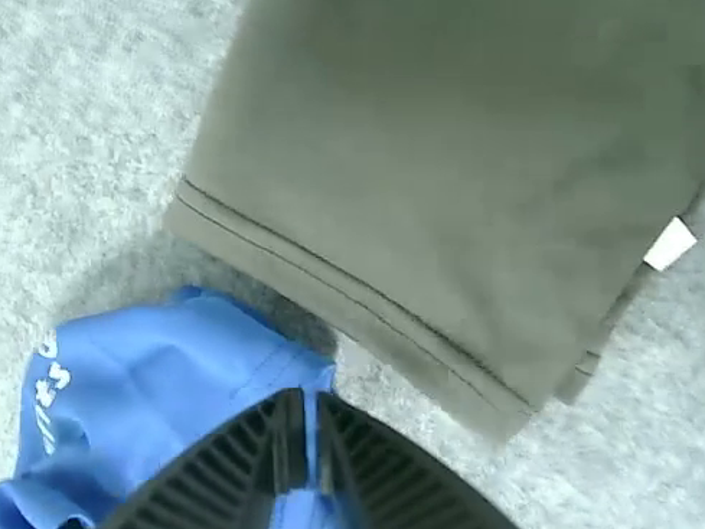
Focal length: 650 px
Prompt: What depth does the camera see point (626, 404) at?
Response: 21.9 centimeters

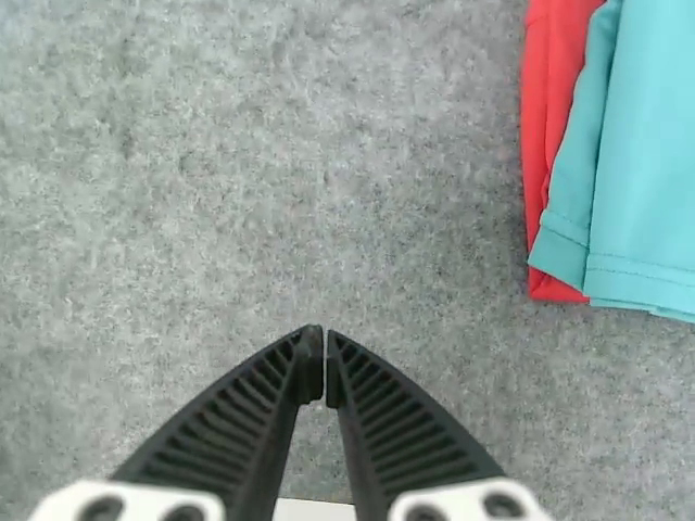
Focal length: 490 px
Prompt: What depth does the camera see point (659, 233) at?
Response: 20.8 centimeters

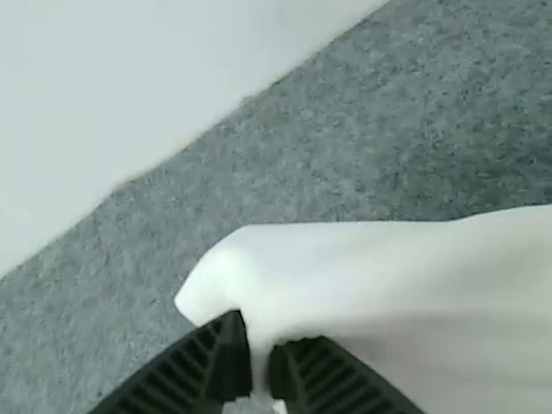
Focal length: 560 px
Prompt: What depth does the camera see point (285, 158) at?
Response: 35.2 centimeters

